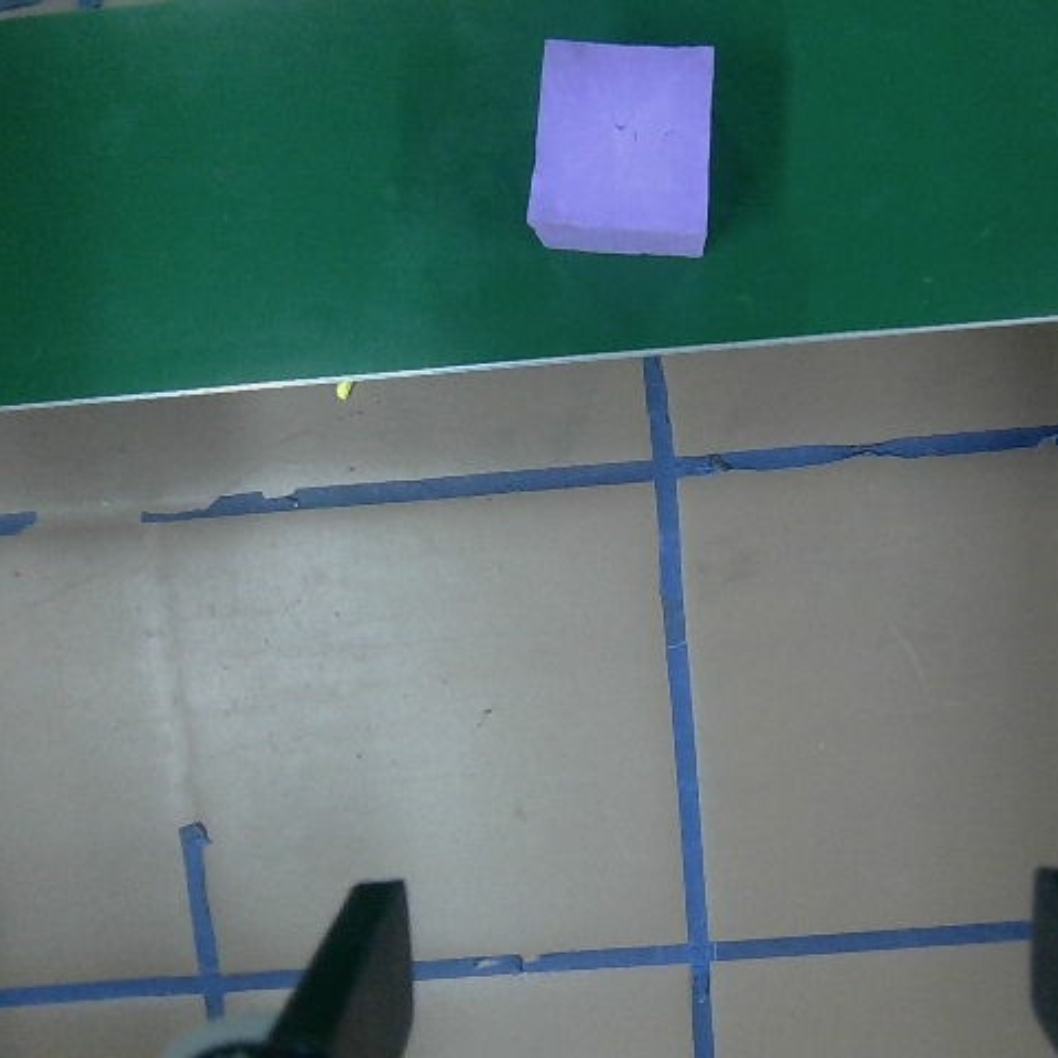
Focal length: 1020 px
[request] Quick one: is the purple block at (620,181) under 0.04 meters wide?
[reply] No.
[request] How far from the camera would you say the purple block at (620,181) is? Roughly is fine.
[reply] 36 centimeters or so.
